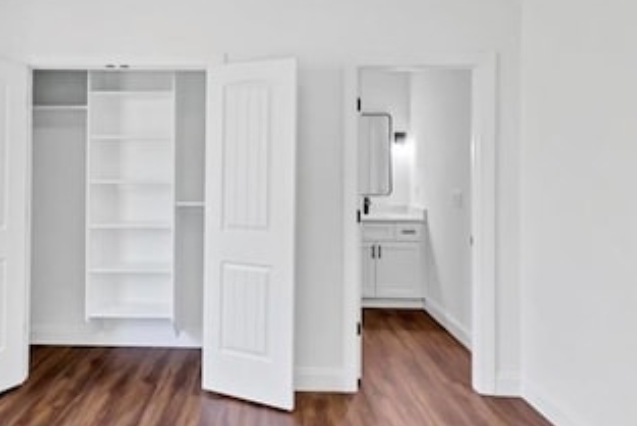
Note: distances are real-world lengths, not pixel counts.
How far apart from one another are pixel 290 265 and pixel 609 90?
6.18 ft

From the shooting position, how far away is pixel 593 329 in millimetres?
3151

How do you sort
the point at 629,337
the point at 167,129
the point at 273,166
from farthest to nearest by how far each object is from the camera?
the point at 167,129 > the point at 273,166 > the point at 629,337

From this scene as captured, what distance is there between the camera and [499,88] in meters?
3.74

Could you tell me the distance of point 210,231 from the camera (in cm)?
360

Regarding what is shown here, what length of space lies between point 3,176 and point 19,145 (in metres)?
0.23

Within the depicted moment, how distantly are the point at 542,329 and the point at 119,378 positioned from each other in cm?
264

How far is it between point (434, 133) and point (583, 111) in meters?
2.36

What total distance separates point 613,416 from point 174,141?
2.97 metres

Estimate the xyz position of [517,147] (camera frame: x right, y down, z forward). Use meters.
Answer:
(1.23, -0.44, 3.80)

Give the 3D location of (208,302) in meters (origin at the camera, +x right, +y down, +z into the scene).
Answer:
(-0.72, 0.56, 3.65)

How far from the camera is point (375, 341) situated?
15.8 feet

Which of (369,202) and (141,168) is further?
(369,202)

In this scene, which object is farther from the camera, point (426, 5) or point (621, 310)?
point (426, 5)

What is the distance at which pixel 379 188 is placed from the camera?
6119 millimetres

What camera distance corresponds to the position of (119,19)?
3529 millimetres

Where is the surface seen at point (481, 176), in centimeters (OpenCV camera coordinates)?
(100, -26, 380)

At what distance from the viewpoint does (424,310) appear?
18.9ft

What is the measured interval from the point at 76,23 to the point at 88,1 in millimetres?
172

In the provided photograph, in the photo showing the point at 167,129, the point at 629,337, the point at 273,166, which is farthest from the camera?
the point at 167,129

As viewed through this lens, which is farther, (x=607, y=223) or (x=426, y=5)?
(x=426, y=5)

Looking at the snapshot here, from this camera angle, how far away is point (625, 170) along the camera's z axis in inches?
111

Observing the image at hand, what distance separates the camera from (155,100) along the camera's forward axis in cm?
411
